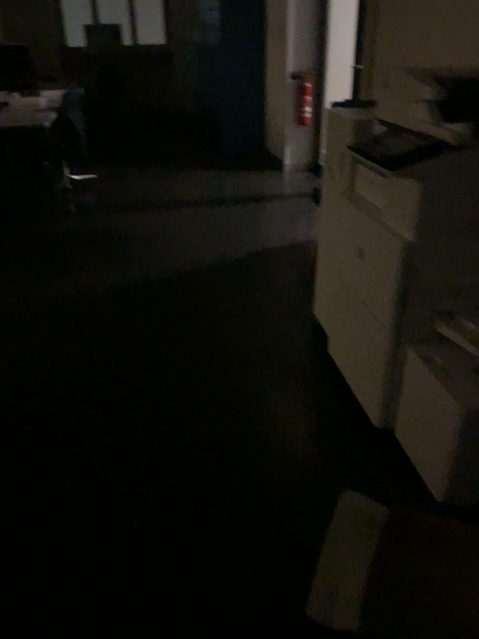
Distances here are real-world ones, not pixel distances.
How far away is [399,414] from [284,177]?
3437 millimetres

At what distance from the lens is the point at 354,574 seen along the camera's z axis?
1.16m

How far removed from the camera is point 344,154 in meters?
2.05

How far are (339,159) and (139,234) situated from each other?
2.24m

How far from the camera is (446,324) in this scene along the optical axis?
5.57 feet

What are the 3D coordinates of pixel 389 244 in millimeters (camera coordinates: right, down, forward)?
(482, -217, 1704)

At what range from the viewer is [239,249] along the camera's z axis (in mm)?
3613

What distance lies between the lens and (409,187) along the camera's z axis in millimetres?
1693

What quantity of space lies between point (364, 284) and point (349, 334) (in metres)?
0.23

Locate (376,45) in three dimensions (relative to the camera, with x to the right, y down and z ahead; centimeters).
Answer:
(79, -153, 305)

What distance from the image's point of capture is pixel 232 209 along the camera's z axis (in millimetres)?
4395

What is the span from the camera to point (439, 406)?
5.24 ft

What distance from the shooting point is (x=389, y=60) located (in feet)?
9.63

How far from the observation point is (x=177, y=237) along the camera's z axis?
3.91 m

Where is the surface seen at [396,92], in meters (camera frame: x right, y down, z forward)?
(0.53, -0.74, 1.80)
